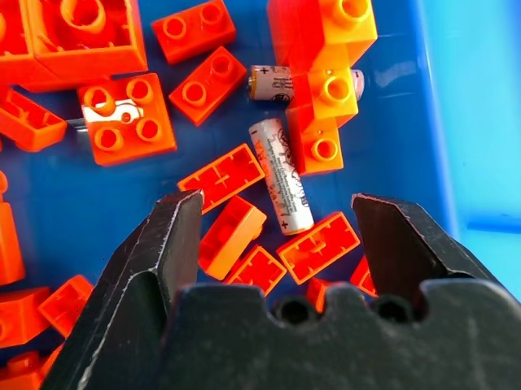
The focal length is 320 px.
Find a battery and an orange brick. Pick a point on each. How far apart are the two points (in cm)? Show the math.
Battery: at (269, 137), depth ~ 14.0 cm
Orange brick: at (221, 73), depth ~ 13.9 cm
Gap in the image plane ~ 3.5 cm
Depth gap = 14.0 - 13.9 = 0.1 cm
Total distance = sqrt(gap in the image plane**2 + depth gap**2) = sqrt(3.5**2 + 0.1**2) = 3.5 cm
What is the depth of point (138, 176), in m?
0.144
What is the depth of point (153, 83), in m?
0.133
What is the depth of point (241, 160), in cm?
14.1
